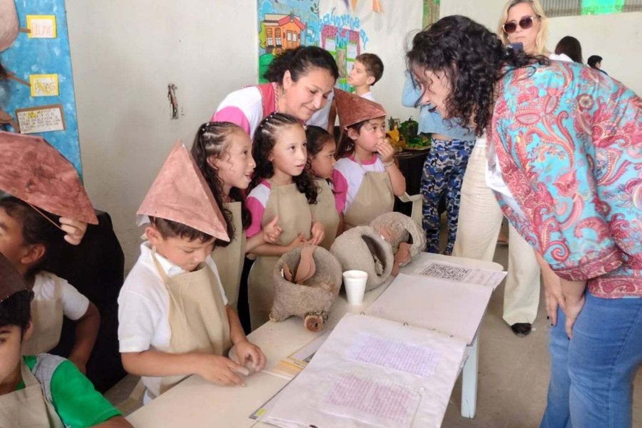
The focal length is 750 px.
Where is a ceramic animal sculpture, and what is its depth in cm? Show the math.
Location: (306, 285)
Edge pixels: (298, 316), (316, 246)
Size in pixels = sqrt((316 - 298)^2 + (316 - 246)^2) = 72 px
Real size ≈ 18.8 cm
Depth = focal length * real size / size in pixels = 750 * 18.8 / 72 = 195.8 cm
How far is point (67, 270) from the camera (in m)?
2.398
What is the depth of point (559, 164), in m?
1.508
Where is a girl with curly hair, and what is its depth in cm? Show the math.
Location: (278, 201)
Edge pixels: (266, 321), (287, 115)
Size in pixels = sqrt((287 - 266)^2 + (321 - 115)^2) = 207 px
Real size ≈ 69.9 cm
Depth = focal length * real size / size in pixels = 750 * 69.9 / 207 = 253.3 cm
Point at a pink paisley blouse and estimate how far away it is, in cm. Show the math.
Location: (574, 173)
Edge pixels: (543, 66), (612, 298)
Size in pixels = sqrt((612 - 543)^2 + (298 - 66)^2) = 242 px
Real size ≈ 50.3 cm
Depth = focal length * real size / size in pixels = 750 * 50.3 / 242 = 155.9 cm
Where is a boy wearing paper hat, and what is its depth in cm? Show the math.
Location: (179, 287)
Edge pixels: (176, 143), (182, 378)
Size in pixels = sqrt((182 - 176)^2 + (378 - 143)^2) = 235 px
Real size ≈ 56.2 cm
Depth = focal length * real size / size in pixels = 750 * 56.2 / 235 = 179.4 cm
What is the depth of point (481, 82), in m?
1.617
